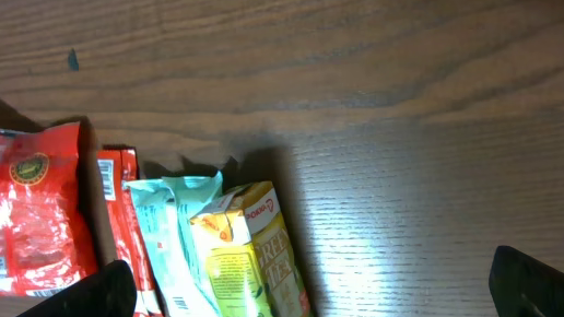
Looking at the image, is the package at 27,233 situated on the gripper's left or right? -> left
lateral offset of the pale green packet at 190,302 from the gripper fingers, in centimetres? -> 8.6 centimetres to the left
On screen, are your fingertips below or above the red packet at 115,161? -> below
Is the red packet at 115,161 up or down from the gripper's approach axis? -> down
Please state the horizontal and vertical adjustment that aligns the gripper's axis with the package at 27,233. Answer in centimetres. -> 22.0 centimetres to the left, 10.2 centimetres down
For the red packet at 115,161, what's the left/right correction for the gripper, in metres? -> 0.150 metres to the left
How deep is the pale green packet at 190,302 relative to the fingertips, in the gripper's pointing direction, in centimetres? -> 12.7 centimetres
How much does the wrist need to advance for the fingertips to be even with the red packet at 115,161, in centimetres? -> 18.1 centimetres
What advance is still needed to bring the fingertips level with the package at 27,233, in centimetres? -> 15.5 centimetres
